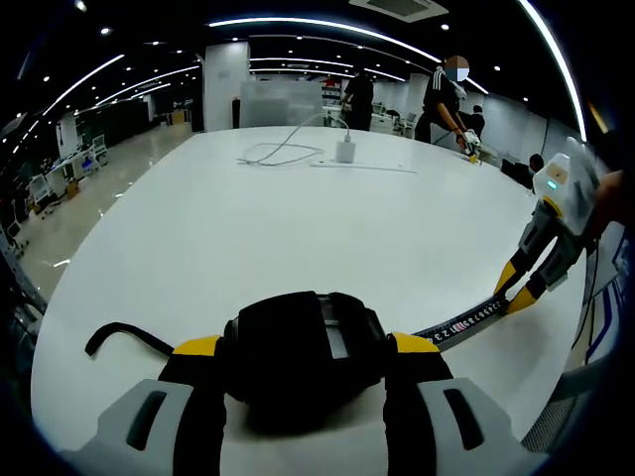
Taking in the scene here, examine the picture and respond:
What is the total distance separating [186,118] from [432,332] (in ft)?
18.45

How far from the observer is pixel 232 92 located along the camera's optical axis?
3388mm

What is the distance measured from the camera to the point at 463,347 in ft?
0.46

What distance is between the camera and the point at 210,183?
0.35 m

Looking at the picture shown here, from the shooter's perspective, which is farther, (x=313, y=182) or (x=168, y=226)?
(x=313, y=182)

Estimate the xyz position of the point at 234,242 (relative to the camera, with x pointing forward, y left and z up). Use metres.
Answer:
(0.230, 0.090, -0.001)

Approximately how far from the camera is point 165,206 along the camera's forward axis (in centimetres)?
28.2

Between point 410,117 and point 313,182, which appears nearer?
point 313,182

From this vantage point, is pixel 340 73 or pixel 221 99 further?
pixel 340 73

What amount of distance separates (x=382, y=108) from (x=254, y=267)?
5.95 m

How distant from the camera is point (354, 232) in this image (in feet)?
0.86

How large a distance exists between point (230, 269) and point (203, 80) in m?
4.96

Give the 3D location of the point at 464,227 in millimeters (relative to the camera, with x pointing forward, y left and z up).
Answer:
(307, -275, 25)

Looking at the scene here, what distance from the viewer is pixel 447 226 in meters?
0.30

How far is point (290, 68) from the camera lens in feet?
13.69

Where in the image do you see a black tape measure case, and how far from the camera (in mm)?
[303,352], 65 mm

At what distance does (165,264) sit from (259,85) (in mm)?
1019

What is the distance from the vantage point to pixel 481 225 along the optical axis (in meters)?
0.32

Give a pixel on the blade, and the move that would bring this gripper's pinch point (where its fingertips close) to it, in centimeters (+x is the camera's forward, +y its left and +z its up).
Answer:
(461, 323), offset (3.2, -13.5, -1.8)
